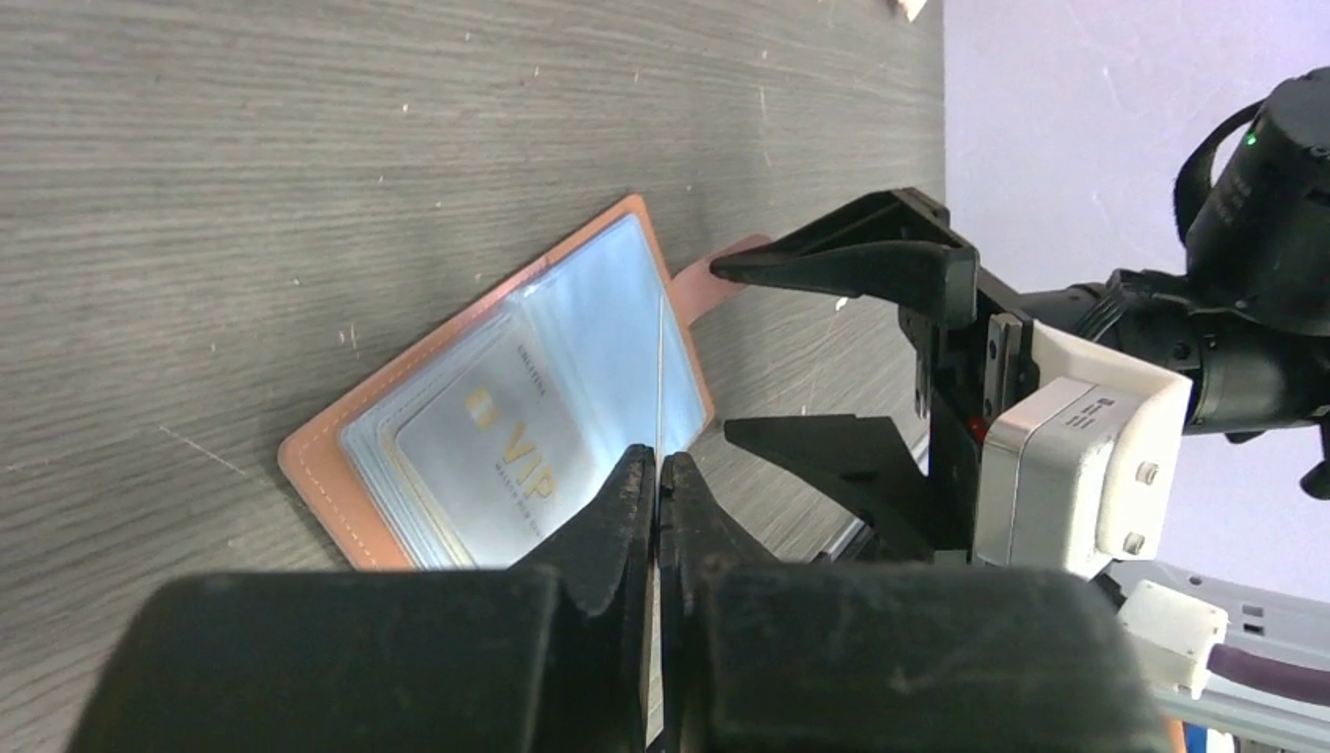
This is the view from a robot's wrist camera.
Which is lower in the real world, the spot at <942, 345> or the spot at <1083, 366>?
The spot at <942, 345>

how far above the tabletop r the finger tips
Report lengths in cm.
Around 7.5 cm

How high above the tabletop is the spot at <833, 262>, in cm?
Around 7.3 cm

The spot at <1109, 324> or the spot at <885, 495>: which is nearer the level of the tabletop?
The spot at <885, 495>

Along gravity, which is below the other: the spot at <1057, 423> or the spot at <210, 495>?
The spot at <210, 495>

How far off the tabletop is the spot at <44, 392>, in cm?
Around 0.0 cm

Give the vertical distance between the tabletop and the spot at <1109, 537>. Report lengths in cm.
Around 15.9 cm

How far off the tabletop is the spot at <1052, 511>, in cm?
Around 14.8 cm

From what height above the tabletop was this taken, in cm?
Around 16.3 cm

